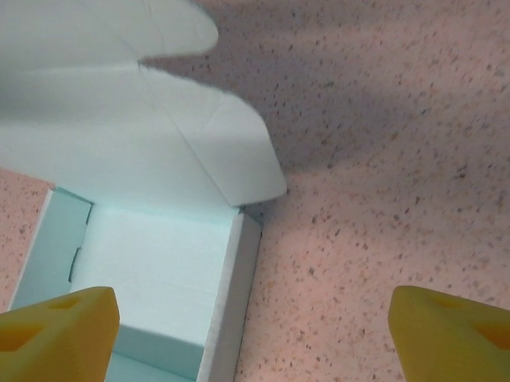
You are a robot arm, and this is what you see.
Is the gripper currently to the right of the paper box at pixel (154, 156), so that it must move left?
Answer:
yes
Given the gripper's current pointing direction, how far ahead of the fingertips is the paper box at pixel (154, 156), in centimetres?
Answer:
8.4 centimetres
